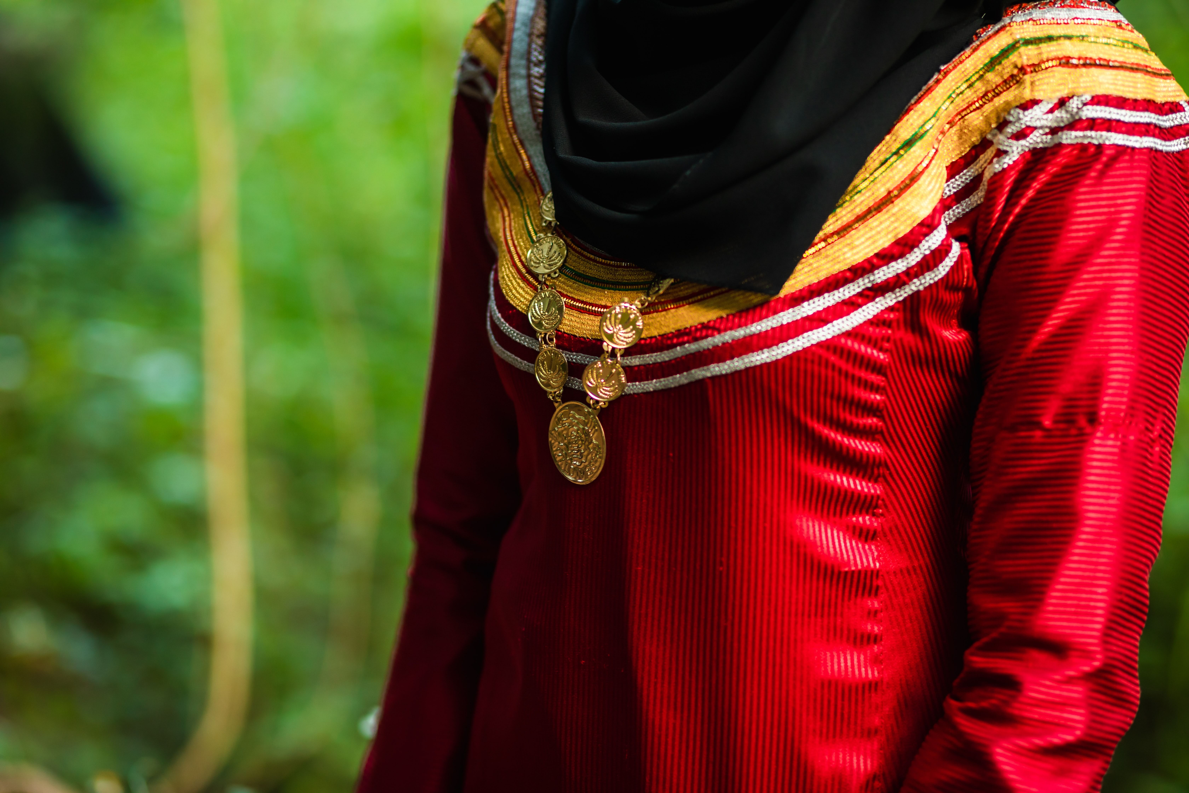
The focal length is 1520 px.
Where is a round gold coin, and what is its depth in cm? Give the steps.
Position in the image: (577, 442)
Endpoints: (570, 402), (584, 484)
Apparent size = √((584 - 570)² + (484 - 402)²) = 83 px
Actual size ≈ 4.1 cm
Distance from the camera = focal length × actual size / apparent size = 1520 × 4.1 / 83 = 75.1 cm
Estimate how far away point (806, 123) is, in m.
0.686
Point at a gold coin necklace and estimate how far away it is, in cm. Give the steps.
Position in the image: (597, 376)
Endpoints: (552, 193), (588, 483)
Apparent size = √((588 - 552)² + (483 - 193)²) = 292 px
Actual size ≈ 14.5 cm
Distance from the camera = focal length × actual size / apparent size = 1520 × 14.5 / 292 = 75.5 cm
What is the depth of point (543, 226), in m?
0.795
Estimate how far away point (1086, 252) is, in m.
0.661
